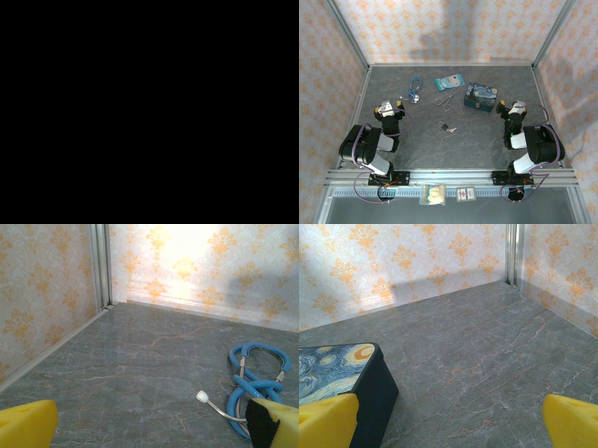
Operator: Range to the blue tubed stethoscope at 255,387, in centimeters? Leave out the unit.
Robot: 22.7
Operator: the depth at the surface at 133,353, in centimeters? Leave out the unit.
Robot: 32.6
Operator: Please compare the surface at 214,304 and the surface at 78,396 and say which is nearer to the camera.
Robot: surface at 78,396
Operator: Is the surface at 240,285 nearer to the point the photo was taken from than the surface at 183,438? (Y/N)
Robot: N.
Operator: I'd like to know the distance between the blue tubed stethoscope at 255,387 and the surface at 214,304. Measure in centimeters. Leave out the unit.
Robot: 29.6
